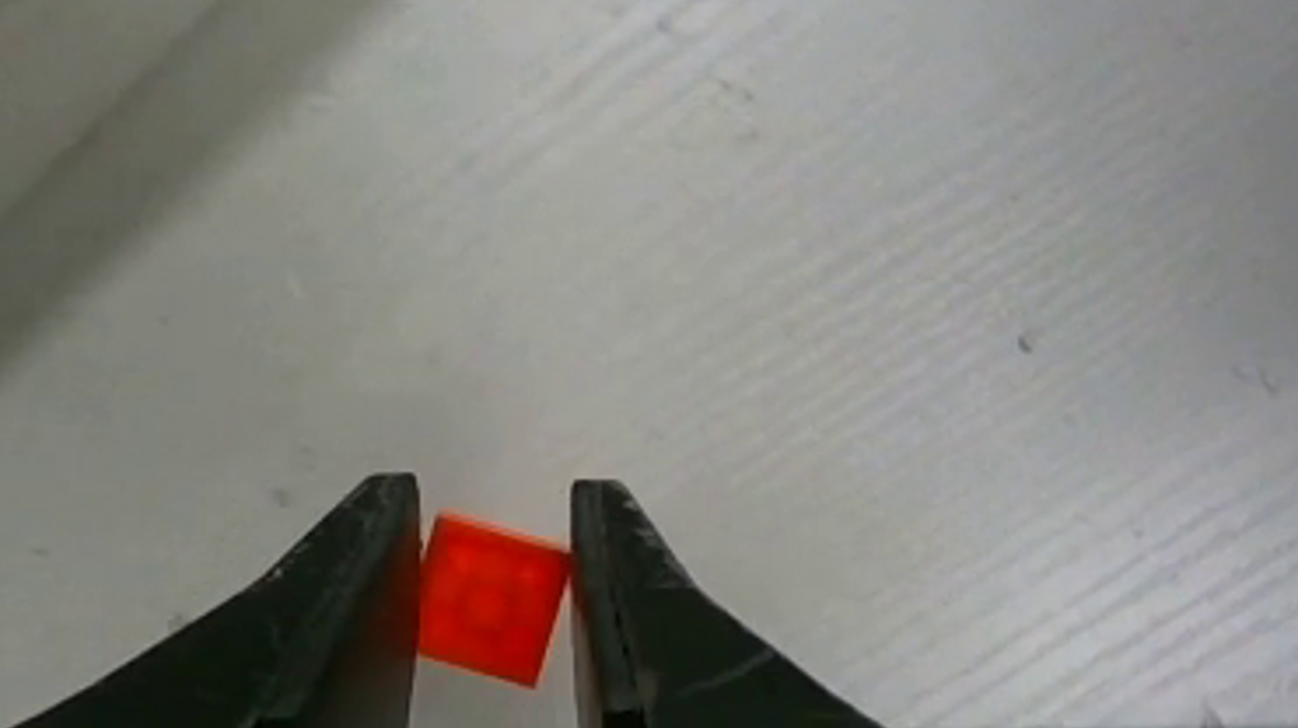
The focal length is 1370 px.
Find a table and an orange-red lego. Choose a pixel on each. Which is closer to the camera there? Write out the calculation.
Table: at (1121, 197), depth ≈ 18.6 cm
Orange-red lego: at (491, 600), depth ≈ 14.7 cm
Comparison: 14.7 < 18.6
Closer to the camera: orange-red lego
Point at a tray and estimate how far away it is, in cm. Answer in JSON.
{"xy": [36, 57], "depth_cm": 15.2}
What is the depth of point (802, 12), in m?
0.187
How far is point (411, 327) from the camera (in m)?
0.190
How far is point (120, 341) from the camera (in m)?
0.192
